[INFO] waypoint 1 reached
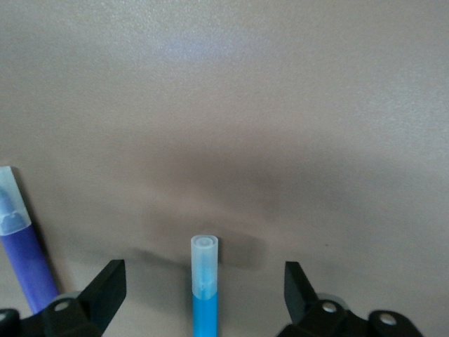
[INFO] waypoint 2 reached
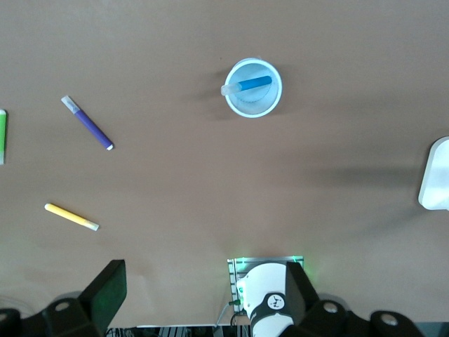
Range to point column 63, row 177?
About 62.4 centimetres
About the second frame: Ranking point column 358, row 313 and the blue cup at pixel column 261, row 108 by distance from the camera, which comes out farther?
Point column 358, row 313
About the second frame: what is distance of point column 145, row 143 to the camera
About 57.9 centimetres
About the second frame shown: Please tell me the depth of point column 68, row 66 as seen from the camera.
About 51.6 centimetres
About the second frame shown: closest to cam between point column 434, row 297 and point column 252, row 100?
Point column 252, row 100
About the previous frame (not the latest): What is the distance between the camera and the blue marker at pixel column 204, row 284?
About 16.0 centimetres
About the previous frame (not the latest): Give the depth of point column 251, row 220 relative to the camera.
About 15.8 centimetres
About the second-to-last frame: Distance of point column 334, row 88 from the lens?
About 13.8 centimetres
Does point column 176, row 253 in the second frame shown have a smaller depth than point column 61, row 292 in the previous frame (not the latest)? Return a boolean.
False
